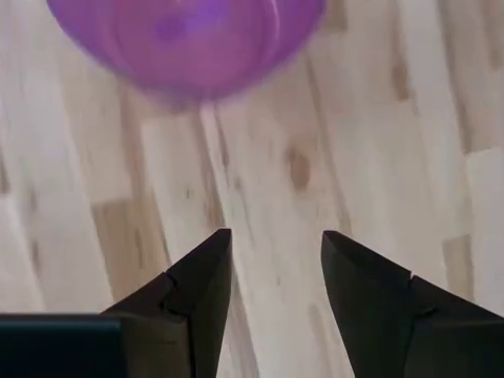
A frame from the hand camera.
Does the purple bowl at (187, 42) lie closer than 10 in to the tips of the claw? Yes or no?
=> yes
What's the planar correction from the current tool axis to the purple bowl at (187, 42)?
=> left: 2.2 in, then up: 2.9 in
